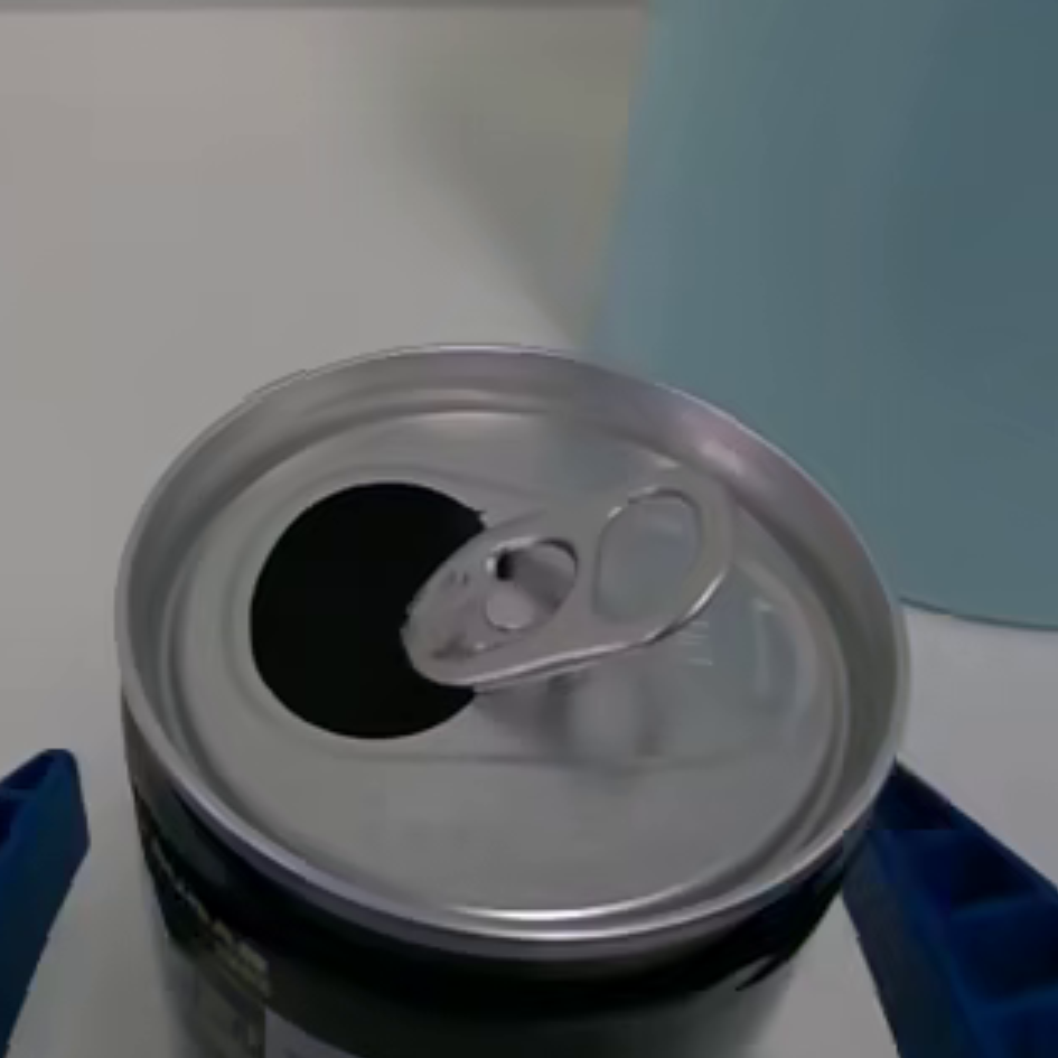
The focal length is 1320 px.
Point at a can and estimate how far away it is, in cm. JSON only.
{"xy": [475, 797], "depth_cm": 8.1}
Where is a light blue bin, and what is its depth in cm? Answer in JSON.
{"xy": [955, 99], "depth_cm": 18.6}
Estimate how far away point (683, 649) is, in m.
0.092
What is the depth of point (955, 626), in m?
0.240
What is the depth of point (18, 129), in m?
0.359
